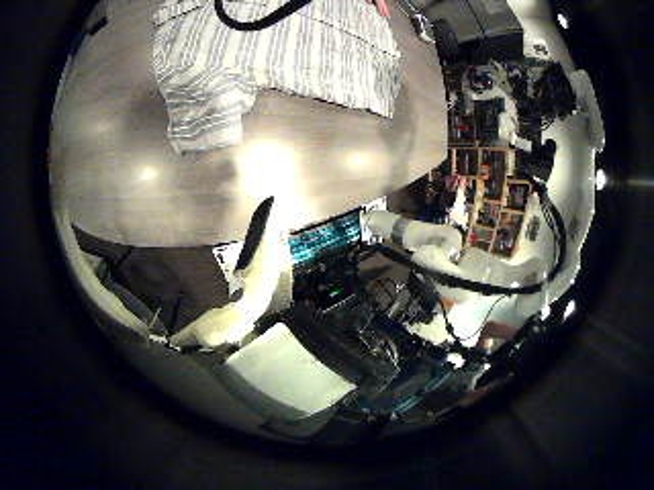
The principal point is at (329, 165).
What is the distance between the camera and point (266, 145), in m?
0.280 m

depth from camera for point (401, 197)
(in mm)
1891 mm

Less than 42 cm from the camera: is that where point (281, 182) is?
yes

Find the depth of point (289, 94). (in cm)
29.4 cm

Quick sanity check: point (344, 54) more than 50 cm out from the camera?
no

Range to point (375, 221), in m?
0.504 m

